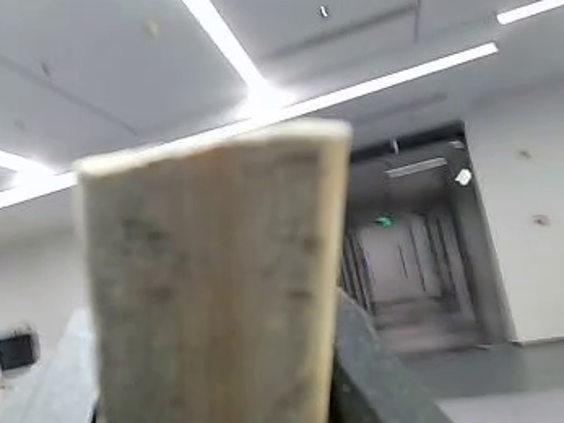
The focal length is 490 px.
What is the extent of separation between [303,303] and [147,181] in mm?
23

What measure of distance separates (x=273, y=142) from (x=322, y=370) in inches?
1.09

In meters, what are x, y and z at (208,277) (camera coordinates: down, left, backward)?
(0.008, 0.009, -0.057)

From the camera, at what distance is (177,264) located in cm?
5.6

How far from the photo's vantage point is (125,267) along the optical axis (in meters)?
0.055

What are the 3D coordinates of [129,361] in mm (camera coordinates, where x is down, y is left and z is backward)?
(18, 18, -56)

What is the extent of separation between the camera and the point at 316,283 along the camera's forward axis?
0.058m

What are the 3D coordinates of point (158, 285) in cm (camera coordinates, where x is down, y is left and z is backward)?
(0.9, 1.4, -5.6)

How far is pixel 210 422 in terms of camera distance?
2.27 inches

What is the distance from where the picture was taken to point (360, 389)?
6.3 cm

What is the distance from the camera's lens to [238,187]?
0.056 metres

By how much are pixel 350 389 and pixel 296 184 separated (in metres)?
0.027

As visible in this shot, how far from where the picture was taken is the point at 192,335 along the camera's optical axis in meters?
0.057

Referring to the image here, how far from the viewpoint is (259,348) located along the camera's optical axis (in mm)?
58

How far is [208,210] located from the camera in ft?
0.183

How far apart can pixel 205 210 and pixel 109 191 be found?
0.036 feet
